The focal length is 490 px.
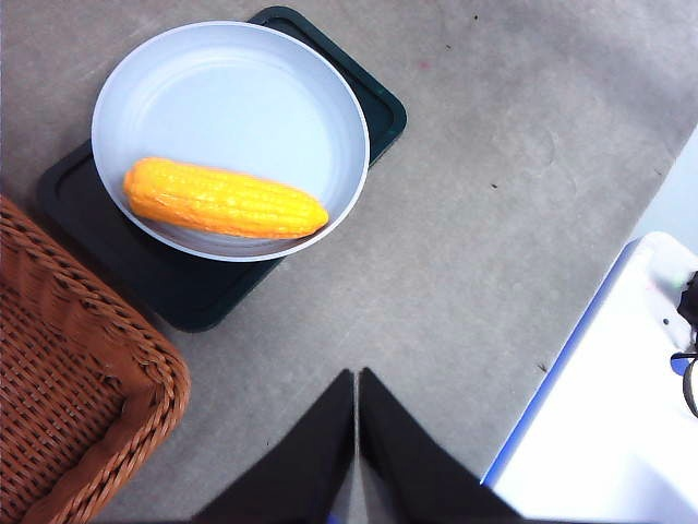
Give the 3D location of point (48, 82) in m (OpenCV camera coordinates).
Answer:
(-0.244, -0.143, 0.393)

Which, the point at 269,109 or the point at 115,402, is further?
the point at 269,109

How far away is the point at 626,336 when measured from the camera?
16.98 inches

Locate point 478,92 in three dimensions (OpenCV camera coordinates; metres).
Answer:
(0.118, -0.167, 0.485)

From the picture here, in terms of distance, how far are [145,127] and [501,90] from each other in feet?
1.086

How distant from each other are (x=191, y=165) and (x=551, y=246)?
0.313 metres

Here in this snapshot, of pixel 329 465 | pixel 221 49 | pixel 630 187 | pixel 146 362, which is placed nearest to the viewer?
pixel 329 465

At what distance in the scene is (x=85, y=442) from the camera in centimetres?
31.3

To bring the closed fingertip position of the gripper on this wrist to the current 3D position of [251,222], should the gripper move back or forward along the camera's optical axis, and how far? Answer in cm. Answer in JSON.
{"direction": "forward", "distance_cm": 22.0}

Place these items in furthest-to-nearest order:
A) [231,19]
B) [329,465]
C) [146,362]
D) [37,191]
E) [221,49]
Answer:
[231,19] > [221,49] > [37,191] > [146,362] > [329,465]

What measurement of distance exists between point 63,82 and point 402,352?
0.344 meters

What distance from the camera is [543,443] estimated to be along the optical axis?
0.385m

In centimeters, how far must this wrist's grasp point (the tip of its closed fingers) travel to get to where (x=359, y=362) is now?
25.8

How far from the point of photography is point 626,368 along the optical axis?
0.421m

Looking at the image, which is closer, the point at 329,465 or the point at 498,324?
the point at 329,465

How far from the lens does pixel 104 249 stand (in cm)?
35.2

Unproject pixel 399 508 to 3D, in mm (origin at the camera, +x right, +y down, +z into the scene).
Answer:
(6, 34, 69)

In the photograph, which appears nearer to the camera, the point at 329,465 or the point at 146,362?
the point at 329,465

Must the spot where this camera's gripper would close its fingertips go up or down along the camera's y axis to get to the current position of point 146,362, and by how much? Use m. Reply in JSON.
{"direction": "down", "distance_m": 0.029}

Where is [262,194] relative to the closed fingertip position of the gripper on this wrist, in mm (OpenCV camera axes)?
(-68, -77, 226)

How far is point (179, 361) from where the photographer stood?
0.289 meters

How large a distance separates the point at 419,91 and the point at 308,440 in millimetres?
436

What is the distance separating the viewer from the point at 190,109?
1.331 ft

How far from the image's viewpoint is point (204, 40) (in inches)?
16.15

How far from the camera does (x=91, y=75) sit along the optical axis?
0.403 metres

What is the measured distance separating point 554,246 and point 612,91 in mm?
204

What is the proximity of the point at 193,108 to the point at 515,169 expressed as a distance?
29.1cm
